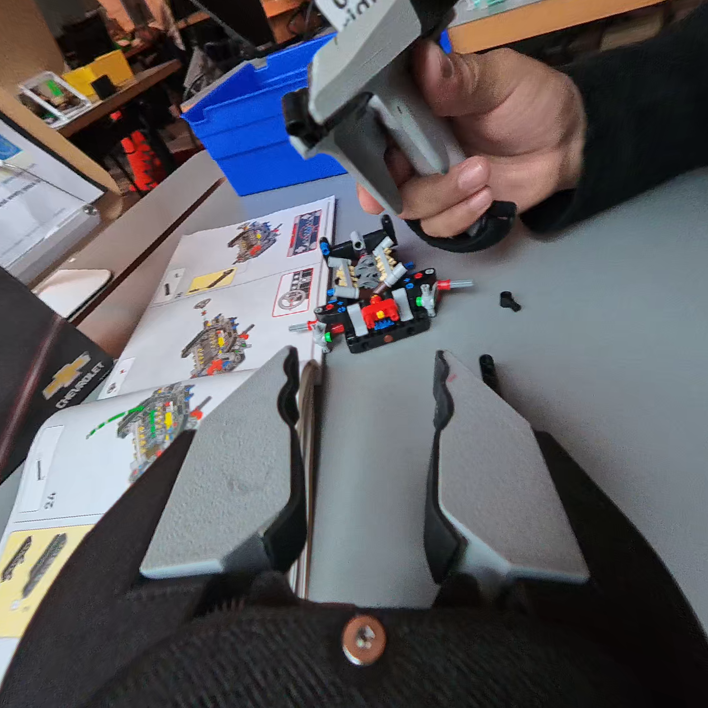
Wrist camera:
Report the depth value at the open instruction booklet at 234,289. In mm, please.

353

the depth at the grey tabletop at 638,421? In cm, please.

16.6

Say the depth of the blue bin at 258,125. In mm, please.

450

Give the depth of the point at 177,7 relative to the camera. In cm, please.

375.1

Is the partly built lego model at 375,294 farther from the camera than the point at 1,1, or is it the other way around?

point at 1,1

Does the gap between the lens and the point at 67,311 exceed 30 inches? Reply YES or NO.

NO

